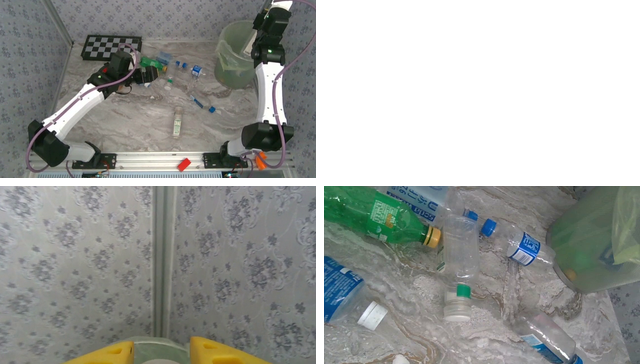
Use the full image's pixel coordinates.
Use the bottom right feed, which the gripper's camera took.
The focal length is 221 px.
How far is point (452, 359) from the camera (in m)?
0.339
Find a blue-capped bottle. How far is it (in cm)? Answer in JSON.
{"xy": [548, 340], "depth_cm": 38.4}
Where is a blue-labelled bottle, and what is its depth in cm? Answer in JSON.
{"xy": [334, 289], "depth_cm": 22.5}
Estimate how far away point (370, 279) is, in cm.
30.4
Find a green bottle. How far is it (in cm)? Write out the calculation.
Position in the image: (368, 208)
Opposite edges: (363, 233), (382, 194)
Size in the image = sqrt((382 - 363)^2 + (233 - 194)^2) = 43 px
Actual size: about 5.7 cm
Depth = focal length * actual size / size in the image = 221 * 5.7 / 43 = 29.3 cm
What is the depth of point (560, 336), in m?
0.395
